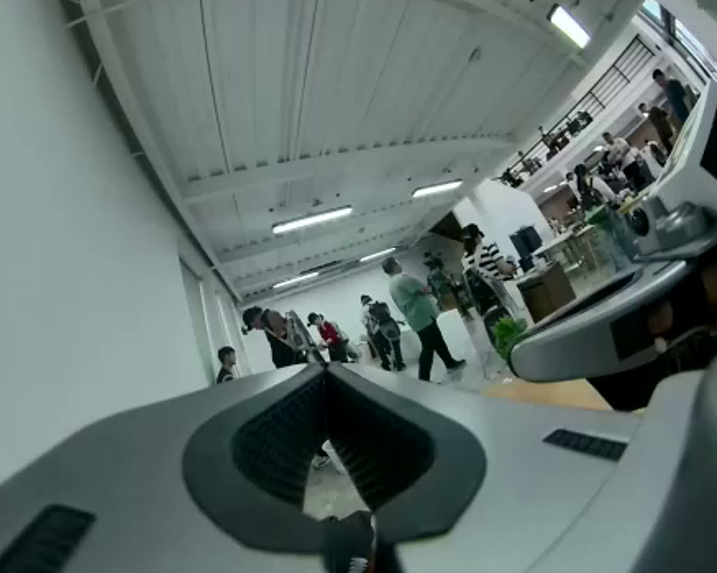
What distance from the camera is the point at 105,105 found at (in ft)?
2.506

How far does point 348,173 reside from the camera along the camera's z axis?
309.4 centimetres

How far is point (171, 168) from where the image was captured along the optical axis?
167.9cm

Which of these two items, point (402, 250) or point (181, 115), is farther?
point (402, 250)

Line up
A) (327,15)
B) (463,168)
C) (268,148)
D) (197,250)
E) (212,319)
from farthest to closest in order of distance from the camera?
(463,168)
(212,319)
(197,250)
(268,148)
(327,15)

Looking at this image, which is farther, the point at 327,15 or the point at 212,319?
the point at 212,319

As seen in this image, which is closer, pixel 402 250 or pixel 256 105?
pixel 256 105

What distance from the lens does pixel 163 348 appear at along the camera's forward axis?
4.078 feet

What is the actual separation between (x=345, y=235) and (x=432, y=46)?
3.876 m

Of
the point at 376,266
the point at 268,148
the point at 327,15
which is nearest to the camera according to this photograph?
the point at 327,15

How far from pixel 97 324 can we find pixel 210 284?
11.229ft

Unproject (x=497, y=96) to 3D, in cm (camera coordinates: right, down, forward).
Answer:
(204.9, -251.1, 265.1)

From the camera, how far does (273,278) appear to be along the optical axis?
523.4 centimetres

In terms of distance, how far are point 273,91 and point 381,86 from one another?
1.055 metres

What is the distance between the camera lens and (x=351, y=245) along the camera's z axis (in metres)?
5.607

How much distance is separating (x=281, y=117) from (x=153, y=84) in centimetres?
107.6

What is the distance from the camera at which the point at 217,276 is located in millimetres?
4394

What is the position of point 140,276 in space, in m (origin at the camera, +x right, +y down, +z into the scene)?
(-1.274, -0.008, 1.142)

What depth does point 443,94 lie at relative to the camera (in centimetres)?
229.6

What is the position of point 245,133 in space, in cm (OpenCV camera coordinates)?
(-96.9, -131.5, 174.5)

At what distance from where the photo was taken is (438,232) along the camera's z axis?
6.128 metres

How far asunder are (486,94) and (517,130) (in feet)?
6.025

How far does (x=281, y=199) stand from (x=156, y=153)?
1816 millimetres
